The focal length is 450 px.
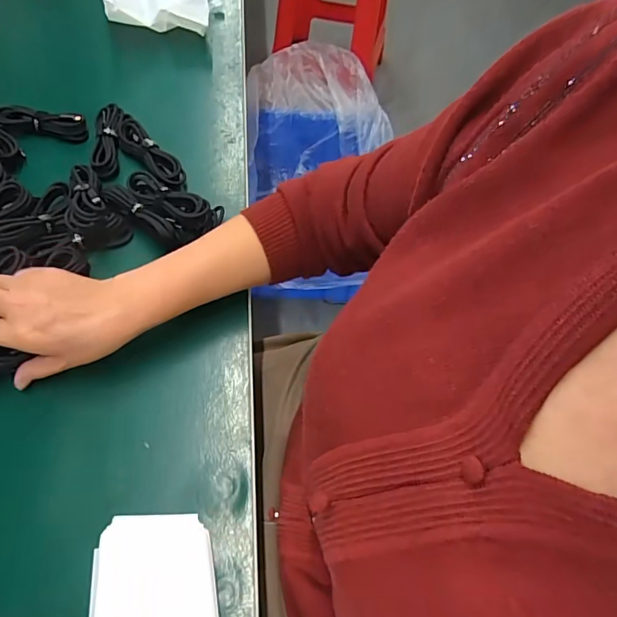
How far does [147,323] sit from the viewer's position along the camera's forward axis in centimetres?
36.6

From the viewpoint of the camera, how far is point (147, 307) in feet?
1.191

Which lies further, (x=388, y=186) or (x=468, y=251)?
(x=388, y=186)

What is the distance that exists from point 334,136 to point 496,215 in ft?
4.407

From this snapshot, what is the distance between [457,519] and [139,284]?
0.953 ft

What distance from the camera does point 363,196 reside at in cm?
35.5

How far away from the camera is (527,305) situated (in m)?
0.207

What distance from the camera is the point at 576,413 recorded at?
183mm

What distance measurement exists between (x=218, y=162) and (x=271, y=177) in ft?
3.465

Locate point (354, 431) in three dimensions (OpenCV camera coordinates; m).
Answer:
(0.024, 0.069, 0.252)

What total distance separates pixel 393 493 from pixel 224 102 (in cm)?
55.4

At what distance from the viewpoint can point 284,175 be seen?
1.586 metres

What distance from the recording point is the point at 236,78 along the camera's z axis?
2.090 feet

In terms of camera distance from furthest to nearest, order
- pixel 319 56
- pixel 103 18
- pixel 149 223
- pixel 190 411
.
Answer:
pixel 319 56
pixel 103 18
pixel 149 223
pixel 190 411

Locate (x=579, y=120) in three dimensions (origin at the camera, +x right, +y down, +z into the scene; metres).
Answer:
(0.118, -0.083, 0.221)

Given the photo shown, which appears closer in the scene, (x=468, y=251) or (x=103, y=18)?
(x=468, y=251)

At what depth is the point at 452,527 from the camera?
20.1 centimetres

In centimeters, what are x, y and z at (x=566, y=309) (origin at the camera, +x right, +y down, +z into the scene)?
(9.9, 0.1, 19.0)

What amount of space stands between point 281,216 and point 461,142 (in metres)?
0.178

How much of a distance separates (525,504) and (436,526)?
0.130 ft

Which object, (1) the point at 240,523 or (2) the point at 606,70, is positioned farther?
(1) the point at 240,523

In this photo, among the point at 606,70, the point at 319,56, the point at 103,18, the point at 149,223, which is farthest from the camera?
the point at 319,56

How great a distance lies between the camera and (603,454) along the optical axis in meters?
0.174
